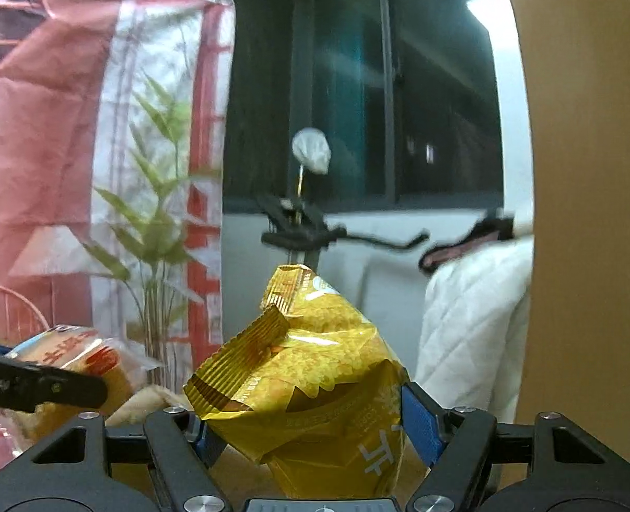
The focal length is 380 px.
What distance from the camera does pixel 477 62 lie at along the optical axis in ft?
4.089

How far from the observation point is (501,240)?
718 mm

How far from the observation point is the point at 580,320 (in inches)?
15.10

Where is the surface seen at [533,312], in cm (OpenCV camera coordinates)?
(27.4, 6.5, 43.1)

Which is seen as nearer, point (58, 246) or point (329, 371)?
point (329, 371)

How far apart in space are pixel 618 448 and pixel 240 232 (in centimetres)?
145.8

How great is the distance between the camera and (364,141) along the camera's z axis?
5.441ft

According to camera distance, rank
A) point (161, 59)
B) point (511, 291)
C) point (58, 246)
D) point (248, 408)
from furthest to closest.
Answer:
point (161, 59), point (58, 246), point (511, 291), point (248, 408)

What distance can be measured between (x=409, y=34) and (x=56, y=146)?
1415 mm

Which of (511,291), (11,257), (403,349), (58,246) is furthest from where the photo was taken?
(403,349)

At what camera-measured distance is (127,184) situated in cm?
93.3

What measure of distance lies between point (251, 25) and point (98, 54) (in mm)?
1091

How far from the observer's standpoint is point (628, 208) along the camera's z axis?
34.1 cm

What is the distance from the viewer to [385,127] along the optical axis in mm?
1567

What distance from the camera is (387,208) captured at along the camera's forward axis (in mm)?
1514

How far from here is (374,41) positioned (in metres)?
1.599

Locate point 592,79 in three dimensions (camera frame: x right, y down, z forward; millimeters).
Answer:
(343, -235, 361)

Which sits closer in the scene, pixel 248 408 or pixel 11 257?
pixel 248 408

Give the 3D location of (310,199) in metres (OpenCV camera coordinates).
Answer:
(-0.023, -0.257, 1.769)

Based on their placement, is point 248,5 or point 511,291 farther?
point 248,5

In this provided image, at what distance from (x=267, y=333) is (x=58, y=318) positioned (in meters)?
0.933

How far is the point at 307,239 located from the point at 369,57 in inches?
43.13

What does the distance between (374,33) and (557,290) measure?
161.3 cm
